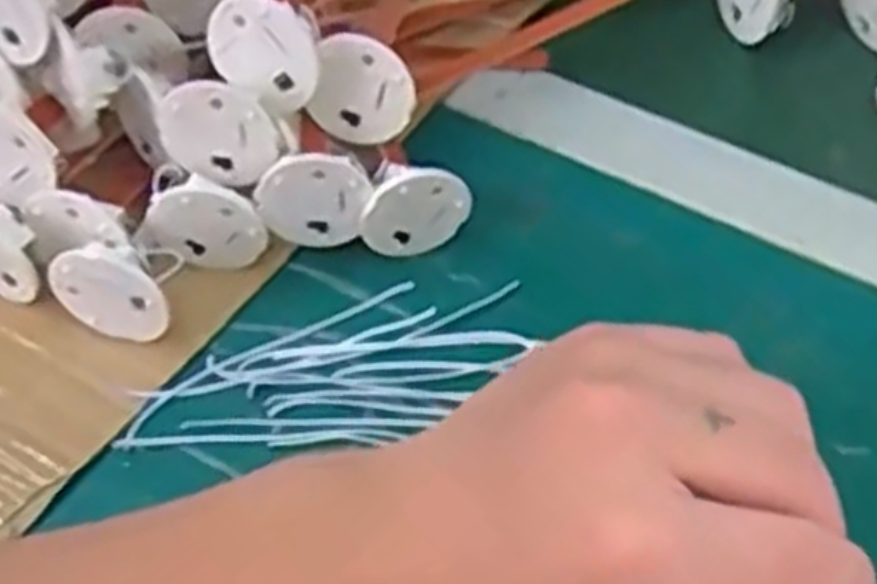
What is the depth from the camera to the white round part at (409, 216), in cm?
39.8
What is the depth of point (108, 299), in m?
0.361
